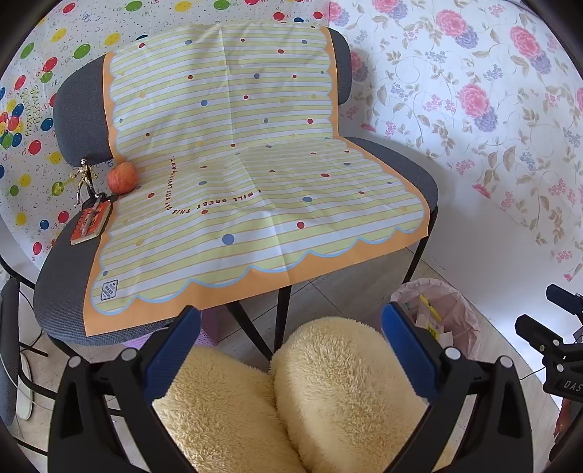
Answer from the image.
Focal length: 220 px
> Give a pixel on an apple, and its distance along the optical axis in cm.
[122, 177], 36 centimetres
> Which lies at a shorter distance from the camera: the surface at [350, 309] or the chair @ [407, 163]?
the chair @ [407, 163]
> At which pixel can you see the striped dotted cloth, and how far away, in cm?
[237, 163], 42 centimetres
